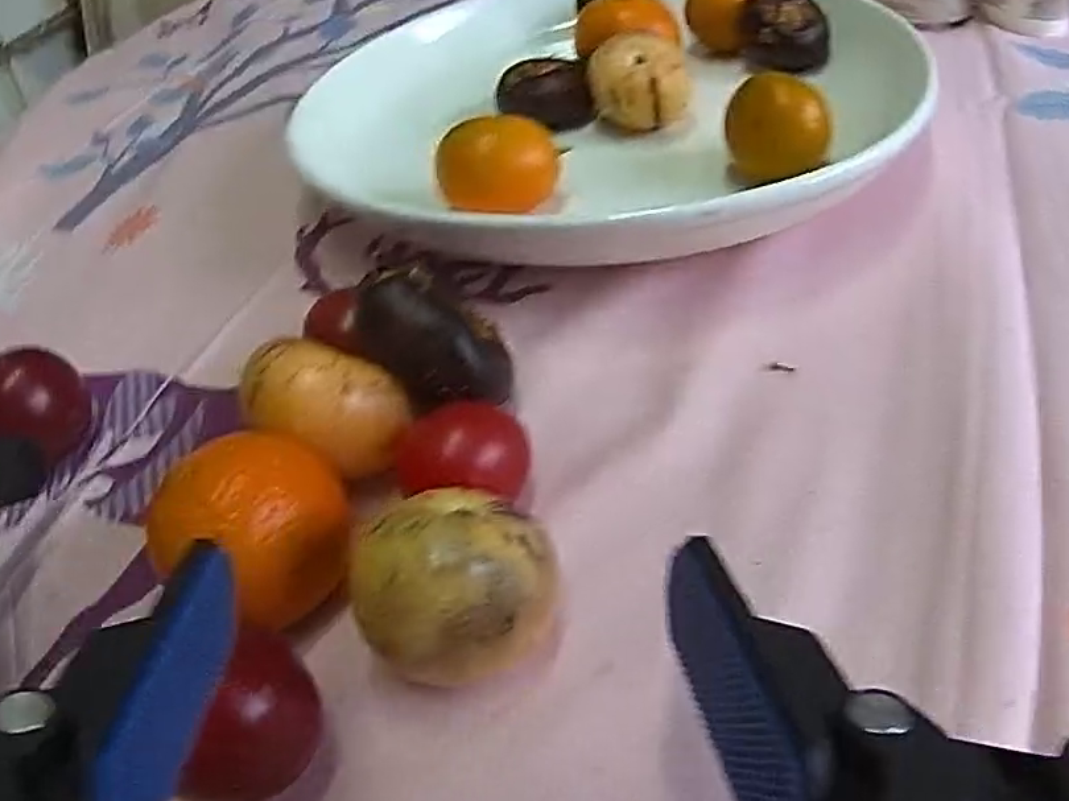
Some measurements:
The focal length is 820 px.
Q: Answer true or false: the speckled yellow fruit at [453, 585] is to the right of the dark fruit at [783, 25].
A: false
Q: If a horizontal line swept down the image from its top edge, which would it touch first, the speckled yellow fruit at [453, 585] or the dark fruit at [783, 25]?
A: the dark fruit
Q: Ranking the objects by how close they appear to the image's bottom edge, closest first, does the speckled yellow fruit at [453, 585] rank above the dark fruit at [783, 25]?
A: yes
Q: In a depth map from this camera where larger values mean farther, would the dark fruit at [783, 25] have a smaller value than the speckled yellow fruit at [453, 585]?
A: no
